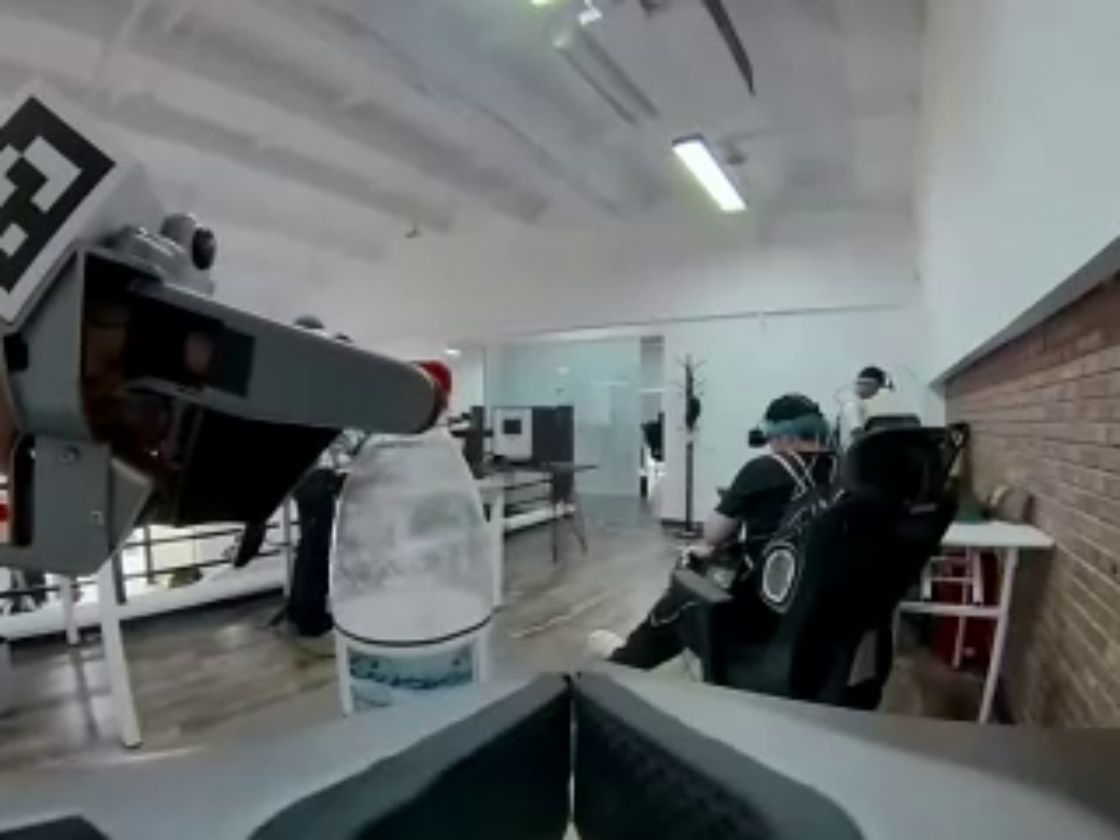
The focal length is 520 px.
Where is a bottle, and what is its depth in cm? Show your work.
Position in the image: (414, 561)
Endpoints: (396, 439), (425, 690)
Size in the image = sqrt((425 - 396)^2 + (690 - 439)^2) = 253 px
True size ≈ 9.0 cm
Distance from the camera = focal length * true size / size in the image = 520 * 9.0 / 253 = 18.5 cm
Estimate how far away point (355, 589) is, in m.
0.18
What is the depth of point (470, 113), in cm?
369.3
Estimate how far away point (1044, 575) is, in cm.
132.5
